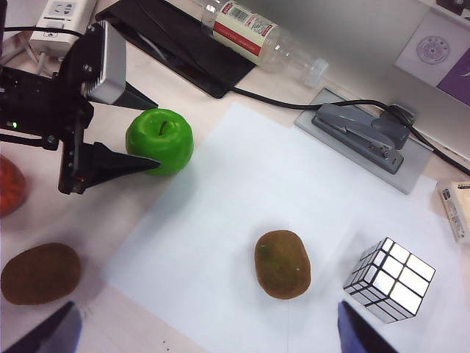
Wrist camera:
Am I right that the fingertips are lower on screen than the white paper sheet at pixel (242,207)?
yes
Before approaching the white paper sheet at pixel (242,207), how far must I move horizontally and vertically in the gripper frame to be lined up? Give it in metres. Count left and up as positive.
-0.007, -0.174
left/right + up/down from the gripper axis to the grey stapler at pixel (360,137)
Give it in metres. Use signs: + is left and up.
-0.171, -0.118
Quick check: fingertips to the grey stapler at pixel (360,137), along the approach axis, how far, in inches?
14.6
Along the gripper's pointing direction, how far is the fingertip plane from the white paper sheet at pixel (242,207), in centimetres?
27.8
